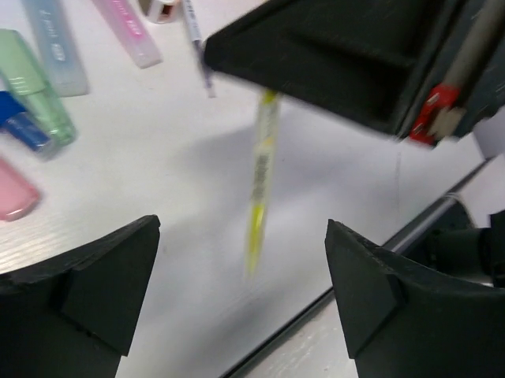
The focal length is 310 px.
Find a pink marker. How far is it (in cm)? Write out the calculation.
Position in the image: (118, 12)
Edge pixels: (117, 37), (140, 21)
Size in pixels = √((140 - 117)² + (37 - 21)²) = 28 px
Actual size ≈ 2.4 cm
Distance from the camera = focal length · actual size / size in pixels = 310 · 2.4 / 28 = 26.6 cm
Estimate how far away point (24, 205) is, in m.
0.194
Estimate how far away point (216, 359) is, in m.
0.243
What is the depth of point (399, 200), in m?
0.393
